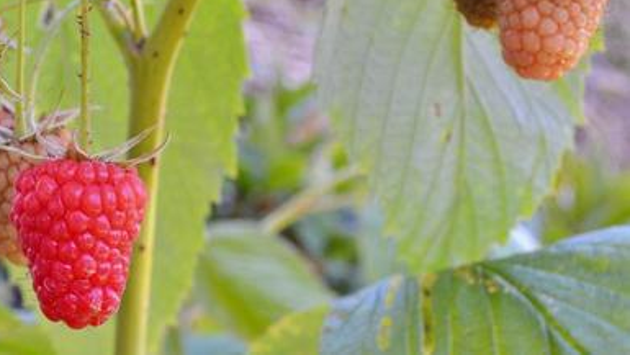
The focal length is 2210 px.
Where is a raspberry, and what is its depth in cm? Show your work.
Position in the image: (79, 236)
Edge pixels: (79, 161), (79, 328)
Apparent size = 328 − 161 = 167 px
Physical size ≈ 2.4 cm
Depth = focal length × physical size / apparent size = 2210 × 2.4 / 167 = 31.8 cm
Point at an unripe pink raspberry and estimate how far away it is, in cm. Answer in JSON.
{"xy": [552, 4], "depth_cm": 30.9}
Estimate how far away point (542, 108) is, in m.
0.417
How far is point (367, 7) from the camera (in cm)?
39.8
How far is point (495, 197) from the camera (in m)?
0.420
